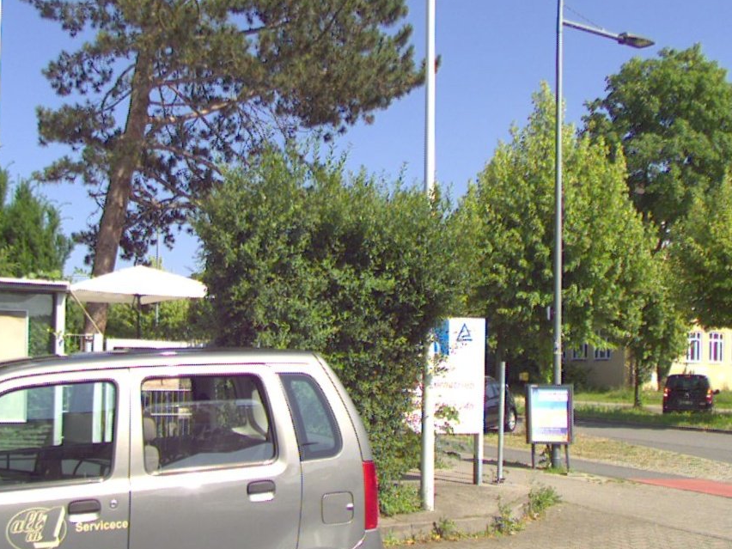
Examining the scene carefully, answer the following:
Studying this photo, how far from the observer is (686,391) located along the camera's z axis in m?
35.7

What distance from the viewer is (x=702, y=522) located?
29.2 ft

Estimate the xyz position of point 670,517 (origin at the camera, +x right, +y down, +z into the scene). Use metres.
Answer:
(3.02, 2.38, 9.04)

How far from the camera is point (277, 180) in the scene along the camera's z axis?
7144 mm

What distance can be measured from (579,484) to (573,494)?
146 cm

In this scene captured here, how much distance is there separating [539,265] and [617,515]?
13049 millimetres

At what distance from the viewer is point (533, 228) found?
70.5 ft

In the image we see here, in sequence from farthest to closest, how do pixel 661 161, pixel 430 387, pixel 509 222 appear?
pixel 661 161, pixel 509 222, pixel 430 387

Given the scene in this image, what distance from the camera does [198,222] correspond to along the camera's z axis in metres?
7.27

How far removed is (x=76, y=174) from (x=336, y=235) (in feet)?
22.5

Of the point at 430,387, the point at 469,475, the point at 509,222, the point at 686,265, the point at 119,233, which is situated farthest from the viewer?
the point at 686,265

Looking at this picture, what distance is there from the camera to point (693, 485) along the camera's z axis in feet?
41.9

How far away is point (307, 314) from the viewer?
7233mm

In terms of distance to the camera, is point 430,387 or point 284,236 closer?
point 284,236

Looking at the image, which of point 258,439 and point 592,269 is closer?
point 258,439

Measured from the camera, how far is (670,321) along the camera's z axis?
39637 millimetres

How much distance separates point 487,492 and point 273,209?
4.07m

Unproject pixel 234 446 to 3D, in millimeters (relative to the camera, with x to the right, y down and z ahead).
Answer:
(-786, 979, 4961)

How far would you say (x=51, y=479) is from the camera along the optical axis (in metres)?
4.89

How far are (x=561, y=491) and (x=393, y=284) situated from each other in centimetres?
469

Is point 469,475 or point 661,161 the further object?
point 661,161

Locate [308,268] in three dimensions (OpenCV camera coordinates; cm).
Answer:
(-51, -5, 730)

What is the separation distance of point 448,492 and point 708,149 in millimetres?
47730
